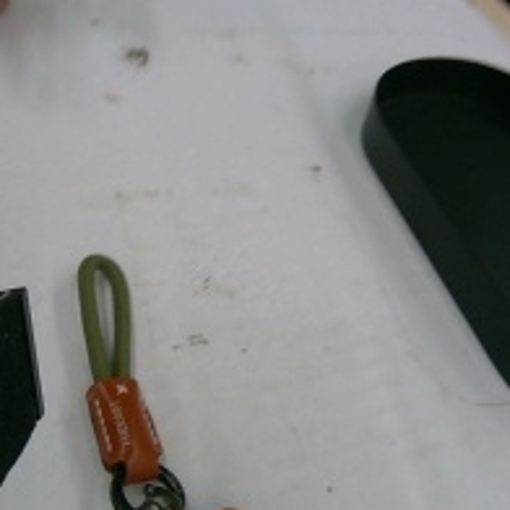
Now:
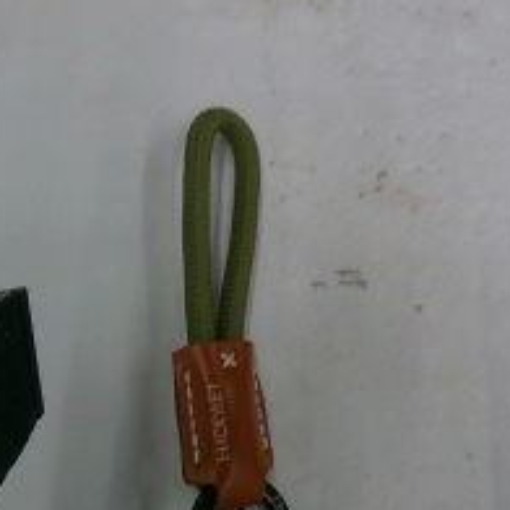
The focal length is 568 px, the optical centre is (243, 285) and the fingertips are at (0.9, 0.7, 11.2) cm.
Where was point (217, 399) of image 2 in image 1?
[117, 410]
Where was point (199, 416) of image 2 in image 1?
[107, 424]
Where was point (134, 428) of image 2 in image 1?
[66, 453]
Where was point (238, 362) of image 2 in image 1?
[128, 391]
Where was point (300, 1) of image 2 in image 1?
[140, 194]
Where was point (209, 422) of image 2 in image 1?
[114, 425]
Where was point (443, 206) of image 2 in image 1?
[249, 291]
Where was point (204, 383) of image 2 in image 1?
[107, 403]
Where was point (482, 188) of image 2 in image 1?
[272, 277]
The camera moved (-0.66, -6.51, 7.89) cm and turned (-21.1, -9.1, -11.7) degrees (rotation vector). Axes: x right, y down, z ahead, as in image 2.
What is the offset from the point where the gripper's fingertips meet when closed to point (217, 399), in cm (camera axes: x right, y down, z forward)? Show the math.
Same point in image 1: (117, 410)
Lens distortion: small
Corrected for the turn = (117, 410) rotated by (21.1, 9.1, 11.7) degrees = (209, 180)
Shift in y = 180 − 399 = -219 px
Pixels from centre = 180 − 285 = -105 px
Depth = (focal length × move down − pixels from centre × move ahead) / shift = (568 × (-6.51) − (-105) × 7.89) / (-219) = (-3697.68 − (-828.45)) / (-219) = -2869.23 / (-219) = 13.1 cm
Right of the camera = (x − centre x) × depth / focal length = (217 − 243) × 13.1 / 568 = -0.6 cm
Down from the camera = (y − centre y) × depth / focal length = (399 − 285) × 13.1 / 568 = 2.6 cm
From the fingertips = (right, down, depth) − fingertips = (-0.6, 2.6, 13.1) − (0.9, 0.7, 11.2) = (-1.5, 1.9, 1.9) cm
Between the fingers? no
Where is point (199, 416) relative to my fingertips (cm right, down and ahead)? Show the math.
Same point in image 1: (107, 424)
Lens distortion: small
Corrected for the turn = (107, 424) rotated by (21.1, 9.1, 11.7) degrees = (198, 192)
Shift in y = 192 − 416 = -224 px
Pixels from centre = 192 − 285 = -93 px
Depth = (focal length × move down − pixels from centre × move ahead) / shift = (568 × (-6.51) − (-93) × 7.89) / (-224) = (-3697.68 − (-733.77)) / (-224) = -2963.91 / (-224) = 13.2 cm
Right of the camera = (x − centre x) × depth / focal length = (199 − 243) × 13.2 / 568 = -1.0 cm
Down from the camera = (y − centre y) × depth / focal length = (416 − 285) × 13.2 / 568 = 3.0 cm
From the fingertips = (right, down, depth) − fingertips = (-1.0, 3.0, 13.2) − (0.9, 0.7, 11.2) = (-1.9, 2.3, 2.0) cm
Between the fingers? no
